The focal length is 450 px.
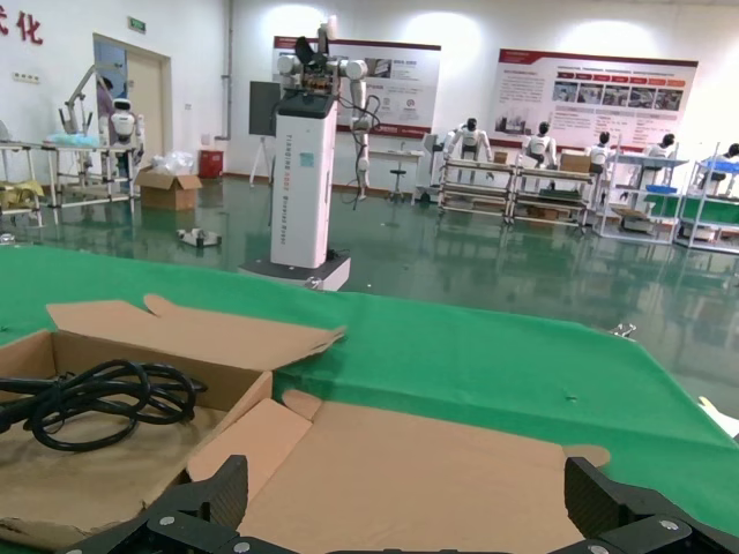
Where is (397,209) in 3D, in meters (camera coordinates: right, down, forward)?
(0.349, -0.956, 6.164)

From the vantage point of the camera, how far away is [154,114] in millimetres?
6079

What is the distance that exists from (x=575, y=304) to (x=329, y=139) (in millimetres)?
2122

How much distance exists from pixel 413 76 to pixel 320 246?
4.538 m

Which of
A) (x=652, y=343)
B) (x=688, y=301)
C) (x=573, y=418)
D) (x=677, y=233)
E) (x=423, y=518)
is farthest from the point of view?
(x=677, y=233)

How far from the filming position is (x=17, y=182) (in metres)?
4.188

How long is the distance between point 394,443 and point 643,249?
574.2 cm

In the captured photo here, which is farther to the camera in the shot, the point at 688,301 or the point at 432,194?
the point at 432,194

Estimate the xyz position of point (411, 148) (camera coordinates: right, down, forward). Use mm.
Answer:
(574, -1908, 6562)

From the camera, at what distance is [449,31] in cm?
614.0

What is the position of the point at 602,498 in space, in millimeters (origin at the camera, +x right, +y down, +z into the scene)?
(60, 57, 117)

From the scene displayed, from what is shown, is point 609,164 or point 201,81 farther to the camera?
point 201,81

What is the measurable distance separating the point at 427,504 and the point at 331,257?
2698 mm

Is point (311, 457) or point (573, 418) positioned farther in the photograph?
point (573, 418)

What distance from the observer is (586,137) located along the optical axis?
20.266 feet

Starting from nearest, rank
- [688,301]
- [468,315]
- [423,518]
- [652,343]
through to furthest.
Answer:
[423,518] < [468,315] < [652,343] < [688,301]

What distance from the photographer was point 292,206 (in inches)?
103.17

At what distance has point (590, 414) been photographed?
19.54 inches

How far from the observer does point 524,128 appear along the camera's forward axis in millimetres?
6295

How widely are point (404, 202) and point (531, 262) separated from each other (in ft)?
8.740

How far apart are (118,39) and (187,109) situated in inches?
48.49

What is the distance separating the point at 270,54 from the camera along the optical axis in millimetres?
6584

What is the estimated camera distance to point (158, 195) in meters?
5.177
